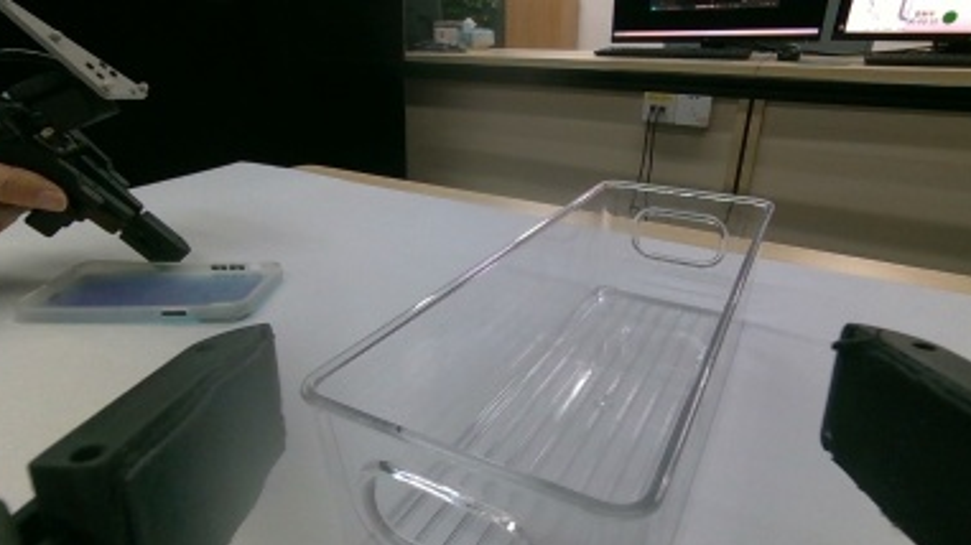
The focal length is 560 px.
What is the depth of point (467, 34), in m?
2.04
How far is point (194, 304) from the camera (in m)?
0.35
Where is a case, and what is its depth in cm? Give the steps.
Position in the image: (154, 291)
Opposite edges: (34, 291), (273, 291)
Size in pixels = 273 − 34 = 239 px
Physical size ≈ 15.8 cm
Distance = focal length × physical size ÷ size in pixels = 560 × 15.8 ÷ 239 = 37.0 cm
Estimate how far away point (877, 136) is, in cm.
126.9
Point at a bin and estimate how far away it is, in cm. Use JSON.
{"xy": [561, 383], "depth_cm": 27.7}
